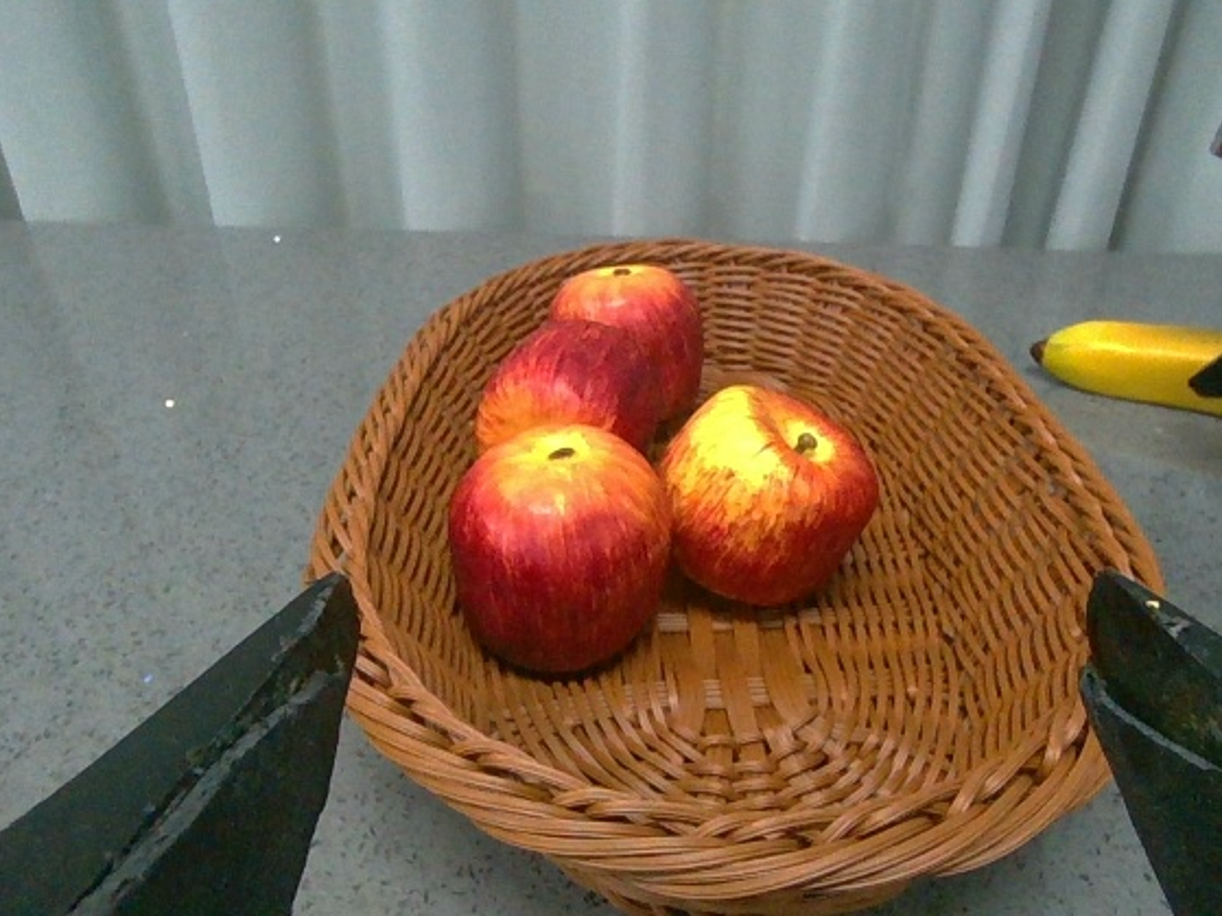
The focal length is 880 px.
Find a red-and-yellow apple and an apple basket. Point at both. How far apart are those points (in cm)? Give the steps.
Red-and-yellow apple: at (558, 517), depth ≈ 23.7 cm
Apple basket: at (855, 742), depth ≈ 24.3 cm
Offset in the image plane ≈ 10.4 cm
Depth offset = 24.3 - 23.7 = 0.6 cm
Total distance = √(offset in the image plane² + depth offset²) = √(10.4² + 0.6²) = 10.4 cm
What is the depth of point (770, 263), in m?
0.43
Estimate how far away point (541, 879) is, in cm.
21.7
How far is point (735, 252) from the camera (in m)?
0.43
